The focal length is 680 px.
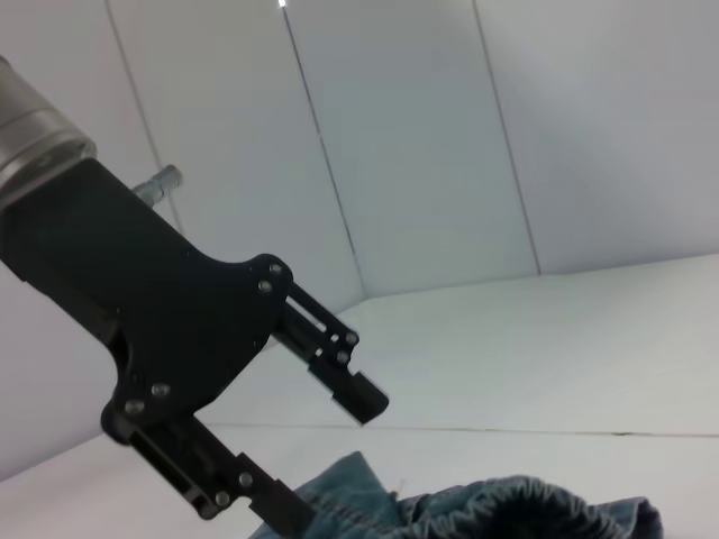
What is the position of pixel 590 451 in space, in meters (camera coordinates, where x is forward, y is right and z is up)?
(0.490, 0.160, -0.129)

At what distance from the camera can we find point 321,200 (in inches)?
50.36

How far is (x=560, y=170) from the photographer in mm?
1061

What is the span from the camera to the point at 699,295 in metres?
0.81

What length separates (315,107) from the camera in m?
1.28

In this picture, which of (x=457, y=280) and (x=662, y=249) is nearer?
(x=662, y=249)

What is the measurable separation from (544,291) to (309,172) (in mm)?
483

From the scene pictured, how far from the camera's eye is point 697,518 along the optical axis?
14.84 inches

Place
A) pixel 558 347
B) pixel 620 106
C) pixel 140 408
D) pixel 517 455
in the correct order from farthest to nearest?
pixel 620 106, pixel 558 347, pixel 517 455, pixel 140 408

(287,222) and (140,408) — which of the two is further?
(287,222)

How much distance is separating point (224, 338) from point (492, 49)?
0.93 metres

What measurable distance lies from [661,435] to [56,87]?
0.85 meters

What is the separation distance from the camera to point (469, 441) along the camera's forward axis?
56.4cm

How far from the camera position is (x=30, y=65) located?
2.971 ft

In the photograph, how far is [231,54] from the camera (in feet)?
3.78

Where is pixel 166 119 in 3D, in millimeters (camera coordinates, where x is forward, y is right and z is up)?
(1051, -306, 233)

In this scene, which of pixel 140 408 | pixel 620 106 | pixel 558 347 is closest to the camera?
pixel 140 408

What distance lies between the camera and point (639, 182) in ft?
3.28

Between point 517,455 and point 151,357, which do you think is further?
point 517,455

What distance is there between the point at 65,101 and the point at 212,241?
0.956 feet

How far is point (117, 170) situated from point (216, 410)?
1.235 ft

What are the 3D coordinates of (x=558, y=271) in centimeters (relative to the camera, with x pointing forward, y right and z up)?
(111.8, 31.6, 0.0)

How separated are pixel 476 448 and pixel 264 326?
0.34 meters
